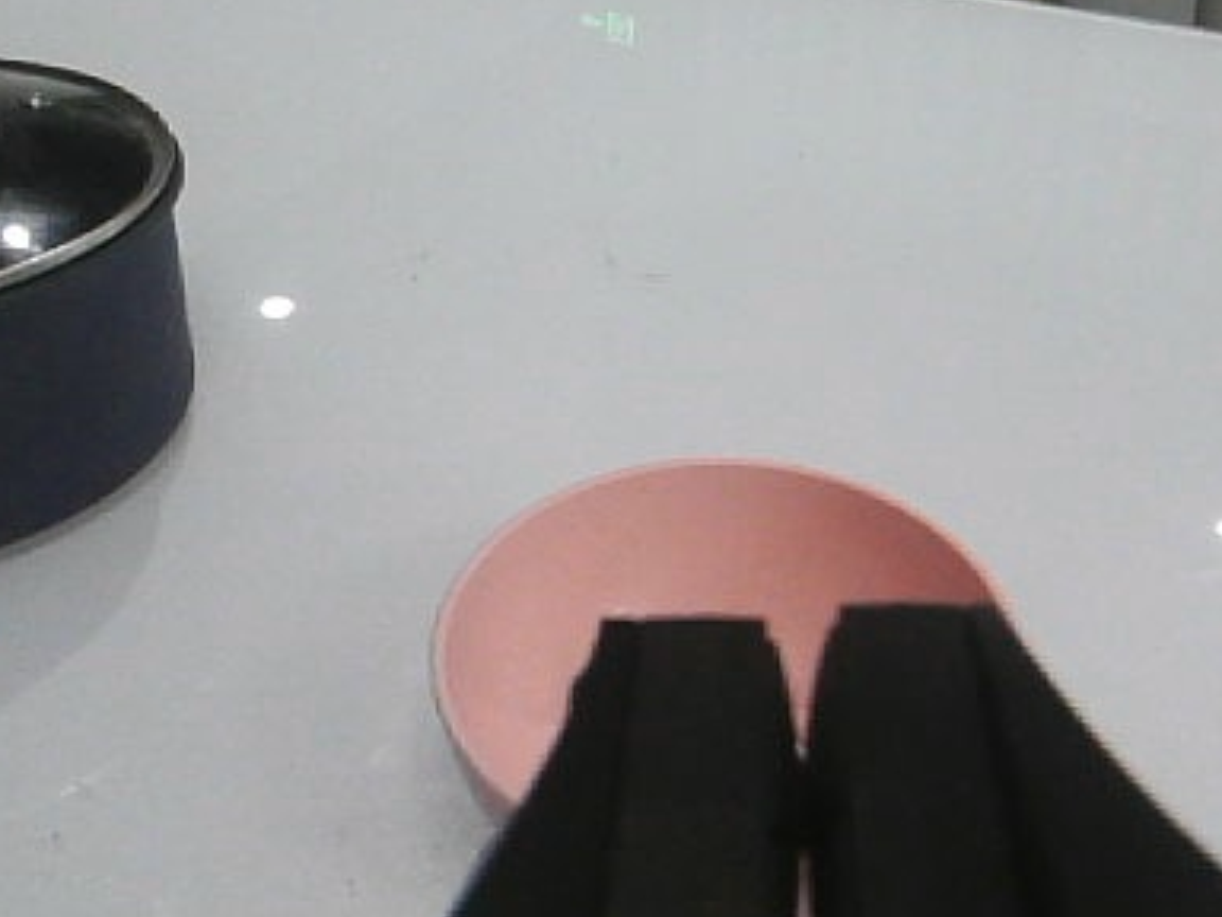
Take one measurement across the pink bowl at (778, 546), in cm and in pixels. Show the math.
Real size ≈ 13.7 cm
Opposite edges: (434, 680), (937, 530)
Size in pixels = √((937 − 434)² + (680 − 530)²) = 525 px
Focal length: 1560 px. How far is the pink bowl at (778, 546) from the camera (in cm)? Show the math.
Distance = focal length × real size / size in pixels = 1560 × 13.7 / 525 = 40.7 cm
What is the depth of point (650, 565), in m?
0.422
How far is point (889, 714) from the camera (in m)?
0.103
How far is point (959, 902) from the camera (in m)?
0.087
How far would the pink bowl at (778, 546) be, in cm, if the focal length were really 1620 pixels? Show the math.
Distance = focal length × real size / size in pixels = 1620 × 13.7 / 525 = 42.3 cm
